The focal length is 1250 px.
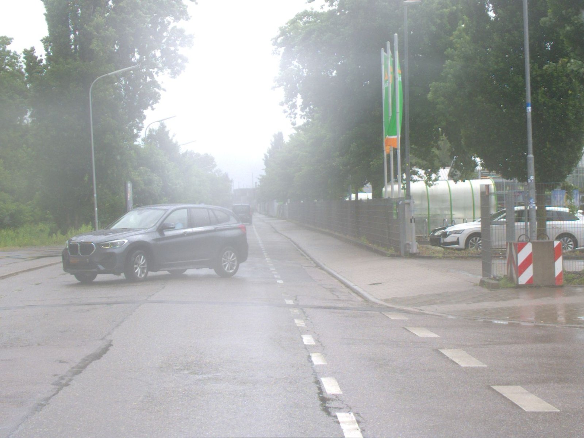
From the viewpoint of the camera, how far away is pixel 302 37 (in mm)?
49898

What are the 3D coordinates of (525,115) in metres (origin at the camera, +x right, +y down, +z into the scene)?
(6.51, -2.86, 35.01)

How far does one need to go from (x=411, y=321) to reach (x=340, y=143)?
132ft

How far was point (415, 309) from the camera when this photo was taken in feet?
59.2

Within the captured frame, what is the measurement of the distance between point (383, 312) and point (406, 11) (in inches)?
1227

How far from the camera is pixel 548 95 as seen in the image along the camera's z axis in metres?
34.3

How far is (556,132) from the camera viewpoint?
34884mm

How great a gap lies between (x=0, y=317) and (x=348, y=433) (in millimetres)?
9267

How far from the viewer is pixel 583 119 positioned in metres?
34.9

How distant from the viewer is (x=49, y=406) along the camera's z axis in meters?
8.69

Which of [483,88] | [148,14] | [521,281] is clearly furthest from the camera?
[148,14]

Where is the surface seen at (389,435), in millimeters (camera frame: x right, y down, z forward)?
(614, 1355, 7887)

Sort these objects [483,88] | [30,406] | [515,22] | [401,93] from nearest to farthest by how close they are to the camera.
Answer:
[30,406]
[515,22]
[483,88]
[401,93]

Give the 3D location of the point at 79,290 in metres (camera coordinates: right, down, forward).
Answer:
(-3.54, 1.18, 20.77)

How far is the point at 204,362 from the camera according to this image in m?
11.4

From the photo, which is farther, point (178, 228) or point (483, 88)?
point (483, 88)

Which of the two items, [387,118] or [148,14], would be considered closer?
[387,118]

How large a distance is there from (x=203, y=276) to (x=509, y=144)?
47.8 feet

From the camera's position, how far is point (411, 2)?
4669 cm

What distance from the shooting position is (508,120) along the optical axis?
35.1m

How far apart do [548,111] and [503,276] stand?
46.6 feet

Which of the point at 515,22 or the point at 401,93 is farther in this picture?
the point at 401,93

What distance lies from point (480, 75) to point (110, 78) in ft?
153
